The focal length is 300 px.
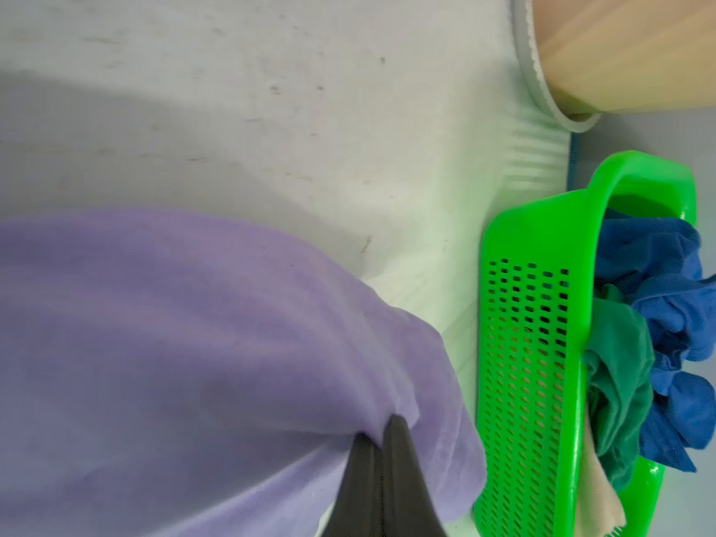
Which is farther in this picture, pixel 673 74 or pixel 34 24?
pixel 673 74

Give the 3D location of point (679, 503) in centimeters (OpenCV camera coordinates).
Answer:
(35.9, 24.5, 31.2)

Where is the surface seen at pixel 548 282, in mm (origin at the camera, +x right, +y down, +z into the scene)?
(129, 9, 194)

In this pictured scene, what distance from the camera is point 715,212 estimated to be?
10.73 inches

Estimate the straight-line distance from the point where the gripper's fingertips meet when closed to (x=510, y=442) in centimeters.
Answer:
20.6

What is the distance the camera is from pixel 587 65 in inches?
8.56

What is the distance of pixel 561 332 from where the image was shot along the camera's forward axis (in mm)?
189

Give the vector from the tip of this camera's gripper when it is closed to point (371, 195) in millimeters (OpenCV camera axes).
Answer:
(2, -94, 98)

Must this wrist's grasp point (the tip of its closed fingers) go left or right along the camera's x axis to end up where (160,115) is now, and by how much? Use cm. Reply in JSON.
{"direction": "left", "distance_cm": 9.2}

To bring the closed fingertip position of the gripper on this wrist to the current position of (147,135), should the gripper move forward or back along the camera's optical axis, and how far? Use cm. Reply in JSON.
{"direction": "forward", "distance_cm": 3.8}

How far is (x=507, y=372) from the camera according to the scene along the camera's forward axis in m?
0.24

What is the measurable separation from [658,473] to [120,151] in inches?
21.35

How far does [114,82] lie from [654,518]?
0.61m

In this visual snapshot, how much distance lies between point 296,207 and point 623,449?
266 millimetres

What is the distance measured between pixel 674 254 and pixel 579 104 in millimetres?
149

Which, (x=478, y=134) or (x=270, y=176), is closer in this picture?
(x=270, y=176)

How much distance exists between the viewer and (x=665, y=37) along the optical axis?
6.86 inches

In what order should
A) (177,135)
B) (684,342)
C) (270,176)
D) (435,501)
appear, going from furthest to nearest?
(684,342) → (270,176) → (177,135) → (435,501)

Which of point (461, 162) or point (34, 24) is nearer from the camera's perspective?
point (34, 24)

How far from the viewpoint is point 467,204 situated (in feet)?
0.79

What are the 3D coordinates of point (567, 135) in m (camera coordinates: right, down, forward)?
(0.229, -0.135, 0.310)

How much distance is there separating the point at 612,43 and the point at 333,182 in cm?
21.7

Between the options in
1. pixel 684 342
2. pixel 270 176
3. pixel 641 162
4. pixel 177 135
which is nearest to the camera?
pixel 177 135

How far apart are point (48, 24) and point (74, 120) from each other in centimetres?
3.0

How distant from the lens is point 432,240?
0.742 ft

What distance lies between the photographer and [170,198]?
0.14 metres

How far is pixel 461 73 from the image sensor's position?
0.722ft
